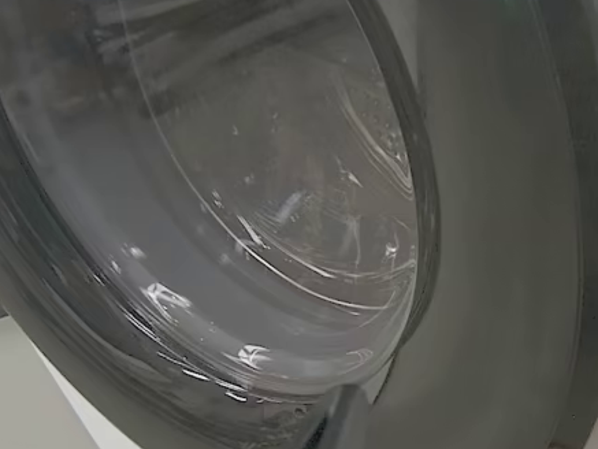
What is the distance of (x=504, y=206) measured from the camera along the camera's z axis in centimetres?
21.5

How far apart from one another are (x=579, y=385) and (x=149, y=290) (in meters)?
0.314

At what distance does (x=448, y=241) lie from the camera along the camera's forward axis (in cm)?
24.4

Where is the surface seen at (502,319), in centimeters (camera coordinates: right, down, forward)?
(7.4, 3.5, 23.8)

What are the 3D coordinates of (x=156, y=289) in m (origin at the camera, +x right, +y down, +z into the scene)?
(-0.089, 0.043, 0.470)

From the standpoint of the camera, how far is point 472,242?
23.4 centimetres

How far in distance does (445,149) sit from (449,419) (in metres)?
0.126

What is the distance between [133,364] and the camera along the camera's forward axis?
0.464 metres

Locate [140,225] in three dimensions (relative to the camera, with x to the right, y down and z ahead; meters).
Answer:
(-0.099, 0.002, 0.476)

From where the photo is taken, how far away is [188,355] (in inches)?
17.79

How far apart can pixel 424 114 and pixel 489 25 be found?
44 mm

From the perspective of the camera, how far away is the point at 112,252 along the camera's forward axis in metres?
0.476

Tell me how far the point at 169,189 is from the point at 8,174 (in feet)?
0.302

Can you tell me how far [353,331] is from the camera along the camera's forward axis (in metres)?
0.400

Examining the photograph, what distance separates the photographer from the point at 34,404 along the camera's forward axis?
1.180 metres

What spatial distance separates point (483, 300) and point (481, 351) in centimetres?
2.5

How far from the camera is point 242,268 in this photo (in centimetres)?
46.4
